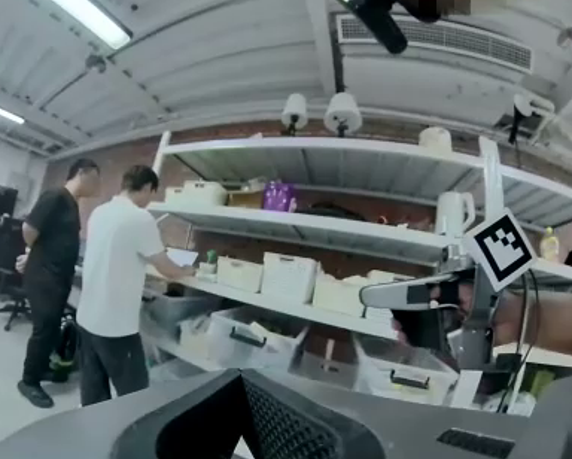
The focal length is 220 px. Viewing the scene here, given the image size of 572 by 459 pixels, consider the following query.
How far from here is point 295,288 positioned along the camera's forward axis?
107.9 centimetres

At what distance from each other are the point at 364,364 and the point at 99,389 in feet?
4.40

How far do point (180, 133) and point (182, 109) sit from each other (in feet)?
1.52

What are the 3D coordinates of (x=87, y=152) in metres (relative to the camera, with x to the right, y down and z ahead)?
(-3.370, -1.491, 2.940)

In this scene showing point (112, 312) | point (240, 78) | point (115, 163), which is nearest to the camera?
point (112, 312)

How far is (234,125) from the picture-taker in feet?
7.30

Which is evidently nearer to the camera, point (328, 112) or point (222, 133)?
point (328, 112)

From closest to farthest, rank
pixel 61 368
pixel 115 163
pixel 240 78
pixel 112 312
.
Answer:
pixel 112 312
pixel 61 368
pixel 240 78
pixel 115 163

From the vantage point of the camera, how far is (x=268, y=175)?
174.0 cm

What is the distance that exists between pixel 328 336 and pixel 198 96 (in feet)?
8.97

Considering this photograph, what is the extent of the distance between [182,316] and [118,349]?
1.482 feet

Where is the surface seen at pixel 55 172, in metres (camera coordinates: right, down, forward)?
(-4.659, -1.404, 3.176)

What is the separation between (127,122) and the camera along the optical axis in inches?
108.96

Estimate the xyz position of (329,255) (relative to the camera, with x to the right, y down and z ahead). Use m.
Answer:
(0.333, 0.192, 1.713)

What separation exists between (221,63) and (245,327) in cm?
226.7

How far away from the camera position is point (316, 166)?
58.19 inches

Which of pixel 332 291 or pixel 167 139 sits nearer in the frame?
pixel 332 291

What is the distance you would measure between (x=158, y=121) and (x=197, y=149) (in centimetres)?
165.0

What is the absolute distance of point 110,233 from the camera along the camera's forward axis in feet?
2.60

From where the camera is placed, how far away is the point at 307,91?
2.17 metres

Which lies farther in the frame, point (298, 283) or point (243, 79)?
point (243, 79)

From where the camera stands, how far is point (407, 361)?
1144 mm

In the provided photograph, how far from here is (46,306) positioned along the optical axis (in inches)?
32.14
